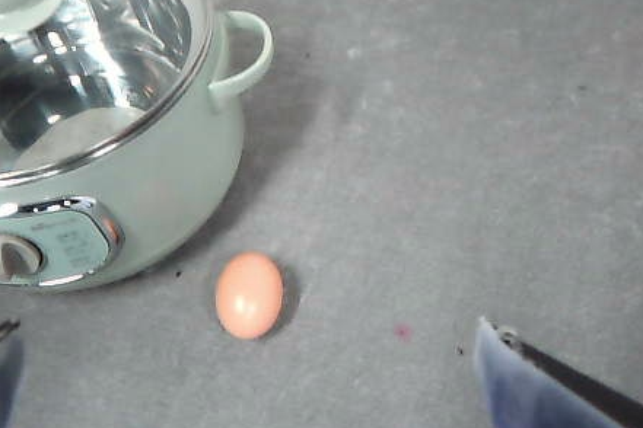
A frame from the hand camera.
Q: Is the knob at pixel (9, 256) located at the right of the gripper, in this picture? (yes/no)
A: No
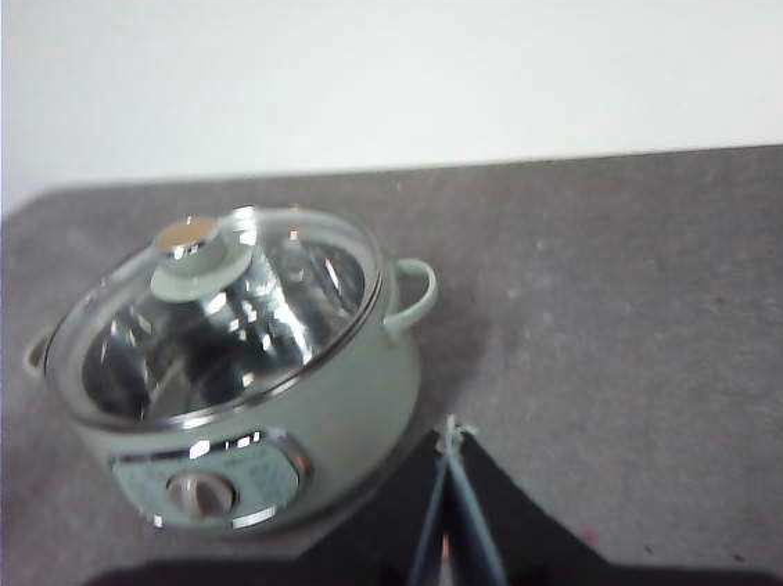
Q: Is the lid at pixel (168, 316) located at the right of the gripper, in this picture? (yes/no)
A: No
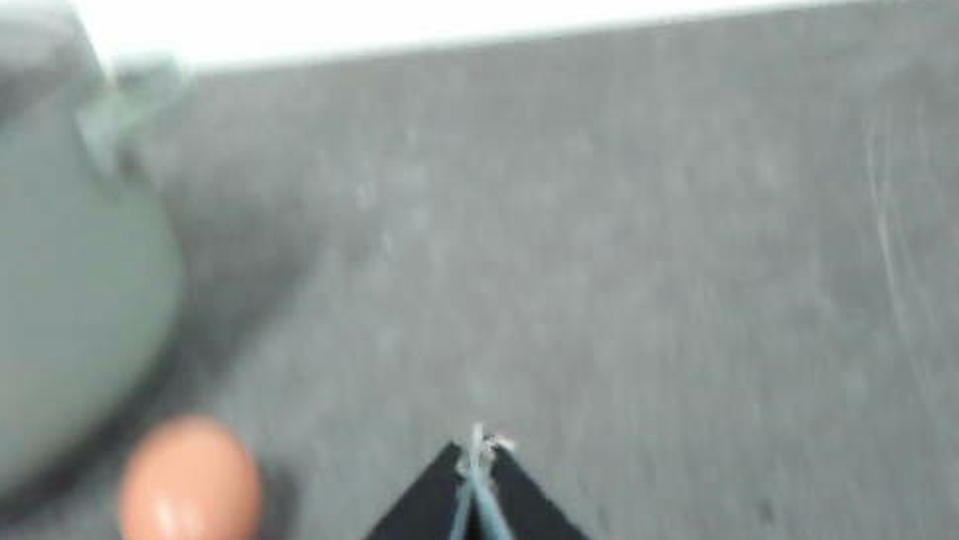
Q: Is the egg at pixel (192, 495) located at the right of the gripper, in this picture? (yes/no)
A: No
